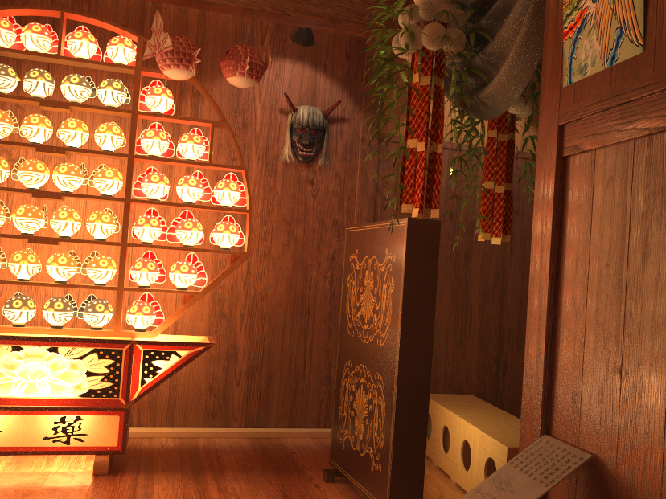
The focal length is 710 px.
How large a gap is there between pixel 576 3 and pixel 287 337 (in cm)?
284

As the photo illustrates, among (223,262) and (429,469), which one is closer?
(429,469)

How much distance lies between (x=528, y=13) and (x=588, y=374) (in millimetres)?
1311

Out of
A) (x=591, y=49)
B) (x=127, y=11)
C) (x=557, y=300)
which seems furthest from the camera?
(x=127, y=11)

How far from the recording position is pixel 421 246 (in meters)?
2.87

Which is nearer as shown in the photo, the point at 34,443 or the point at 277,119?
the point at 34,443

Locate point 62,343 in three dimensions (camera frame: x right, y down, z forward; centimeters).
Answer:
(-126, 44, 341)

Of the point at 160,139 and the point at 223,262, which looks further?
the point at 223,262

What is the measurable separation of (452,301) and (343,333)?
1364mm

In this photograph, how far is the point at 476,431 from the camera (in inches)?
129

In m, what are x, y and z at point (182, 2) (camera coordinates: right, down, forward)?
(-0.73, -1.21, 3.55)

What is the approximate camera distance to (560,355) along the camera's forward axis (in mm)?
2088

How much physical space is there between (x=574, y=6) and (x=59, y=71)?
3.07 m

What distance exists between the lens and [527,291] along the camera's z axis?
4784 mm

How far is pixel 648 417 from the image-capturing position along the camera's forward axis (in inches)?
66.1

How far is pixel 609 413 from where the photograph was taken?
6.01ft

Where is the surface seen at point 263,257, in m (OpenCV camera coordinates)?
(-0.42, 0.05, 4.38)

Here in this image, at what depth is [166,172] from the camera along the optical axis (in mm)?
4261

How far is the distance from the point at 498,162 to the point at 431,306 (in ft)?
4.10

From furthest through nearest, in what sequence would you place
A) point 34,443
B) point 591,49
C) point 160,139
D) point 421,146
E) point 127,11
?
point 127,11, point 160,139, point 34,443, point 421,146, point 591,49

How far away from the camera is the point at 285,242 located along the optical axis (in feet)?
14.5

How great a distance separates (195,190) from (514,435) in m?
1.96

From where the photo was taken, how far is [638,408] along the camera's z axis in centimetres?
172
